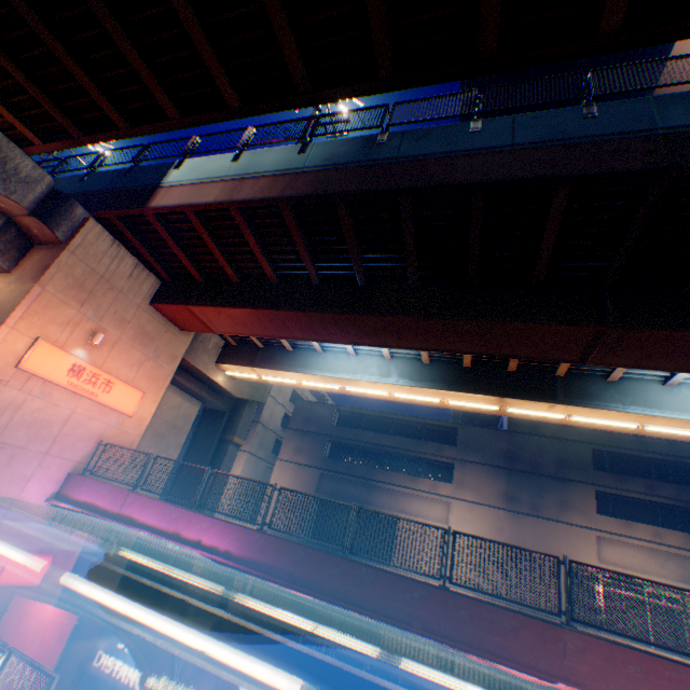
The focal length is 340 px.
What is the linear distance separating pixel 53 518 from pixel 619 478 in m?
31.8

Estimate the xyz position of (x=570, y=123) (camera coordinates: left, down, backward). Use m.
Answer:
(-5.31, -5.21, -8.12)

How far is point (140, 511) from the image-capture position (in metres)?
10.6

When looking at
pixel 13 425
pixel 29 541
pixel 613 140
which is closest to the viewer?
pixel 29 541

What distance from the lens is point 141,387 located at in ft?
47.5

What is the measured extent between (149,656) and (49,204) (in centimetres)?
1312

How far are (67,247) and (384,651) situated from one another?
46.0 feet

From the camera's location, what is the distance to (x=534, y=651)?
6840mm

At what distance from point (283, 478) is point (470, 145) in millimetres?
29668

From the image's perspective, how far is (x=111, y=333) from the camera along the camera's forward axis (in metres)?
13.1

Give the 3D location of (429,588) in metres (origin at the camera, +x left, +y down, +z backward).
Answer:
(-1.91, 5.49, -7.79)

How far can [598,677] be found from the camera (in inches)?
254

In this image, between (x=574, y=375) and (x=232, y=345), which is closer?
(x=574, y=375)

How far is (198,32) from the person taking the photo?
6602 millimetres

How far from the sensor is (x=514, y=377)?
14.4 metres

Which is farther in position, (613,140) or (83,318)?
(83,318)

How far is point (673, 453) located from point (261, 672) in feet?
110

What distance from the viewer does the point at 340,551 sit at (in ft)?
88.5

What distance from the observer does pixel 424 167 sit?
28.8ft

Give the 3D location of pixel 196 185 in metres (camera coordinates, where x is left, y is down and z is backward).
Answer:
(4.92, -5.28, -11.45)

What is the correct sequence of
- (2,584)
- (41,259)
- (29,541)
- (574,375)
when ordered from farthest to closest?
(574,375) → (41,259) → (2,584) → (29,541)

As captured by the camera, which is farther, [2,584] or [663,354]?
[663,354]

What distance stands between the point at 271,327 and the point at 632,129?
38.5 ft
